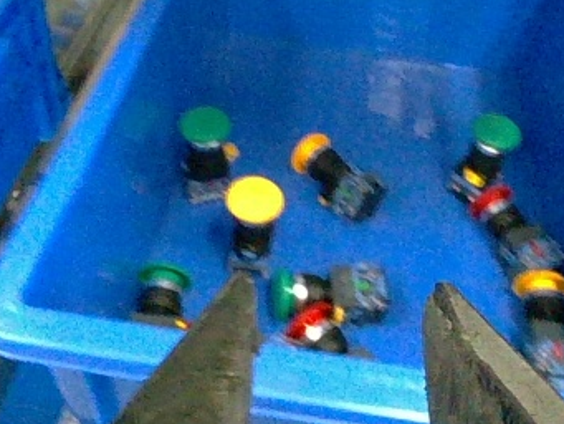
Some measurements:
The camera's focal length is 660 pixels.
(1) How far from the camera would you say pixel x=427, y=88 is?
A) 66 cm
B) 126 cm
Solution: A
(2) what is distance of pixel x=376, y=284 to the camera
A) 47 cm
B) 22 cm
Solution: A
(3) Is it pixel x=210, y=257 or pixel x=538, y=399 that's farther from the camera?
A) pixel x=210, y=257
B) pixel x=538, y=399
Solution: A
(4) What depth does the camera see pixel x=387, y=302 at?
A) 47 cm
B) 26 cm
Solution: A
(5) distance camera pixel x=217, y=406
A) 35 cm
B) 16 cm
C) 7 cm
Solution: C
